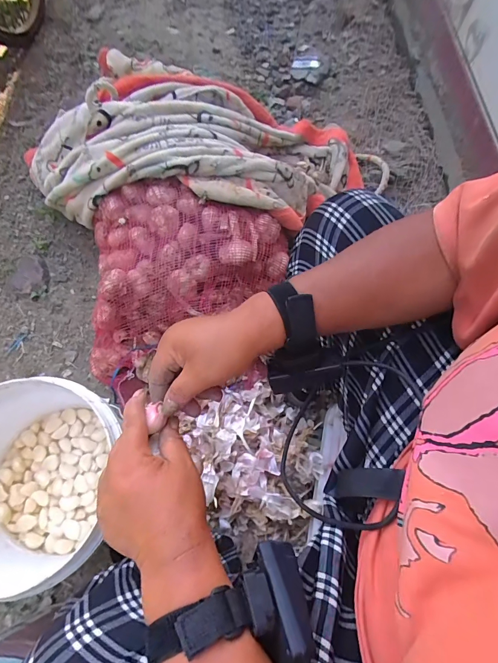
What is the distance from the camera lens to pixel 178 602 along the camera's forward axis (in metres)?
0.23

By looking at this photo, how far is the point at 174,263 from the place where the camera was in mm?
662

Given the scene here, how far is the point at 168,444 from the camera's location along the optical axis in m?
0.30

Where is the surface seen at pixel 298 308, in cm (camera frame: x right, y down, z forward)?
(4.1, -1.9, 29.5)

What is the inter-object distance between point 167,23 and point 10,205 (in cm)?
70.2

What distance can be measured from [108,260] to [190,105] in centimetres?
33.6

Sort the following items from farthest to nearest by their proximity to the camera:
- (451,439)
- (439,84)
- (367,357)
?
(439,84) → (367,357) → (451,439)

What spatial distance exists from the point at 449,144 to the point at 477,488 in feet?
2.99

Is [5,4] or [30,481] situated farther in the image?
[5,4]

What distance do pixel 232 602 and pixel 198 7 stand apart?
4.672ft

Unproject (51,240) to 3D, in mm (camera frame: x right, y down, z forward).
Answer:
(-467, -217, 843)

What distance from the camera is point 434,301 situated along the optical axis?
31.7 centimetres

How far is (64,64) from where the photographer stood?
1.03 metres

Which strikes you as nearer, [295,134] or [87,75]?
[295,134]

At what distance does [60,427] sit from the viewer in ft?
2.00

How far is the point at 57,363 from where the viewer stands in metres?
0.75

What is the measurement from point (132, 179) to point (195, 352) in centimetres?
50.4

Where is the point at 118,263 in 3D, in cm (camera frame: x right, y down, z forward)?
(-24.7, -12.9, 67.5)

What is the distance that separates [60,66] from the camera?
103.1 centimetres

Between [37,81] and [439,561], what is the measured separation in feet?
4.55

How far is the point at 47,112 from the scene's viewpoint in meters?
0.97

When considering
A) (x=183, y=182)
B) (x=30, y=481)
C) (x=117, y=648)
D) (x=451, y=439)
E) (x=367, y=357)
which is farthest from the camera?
(x=183, y=182)

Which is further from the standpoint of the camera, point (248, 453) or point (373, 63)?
point (373, 63)
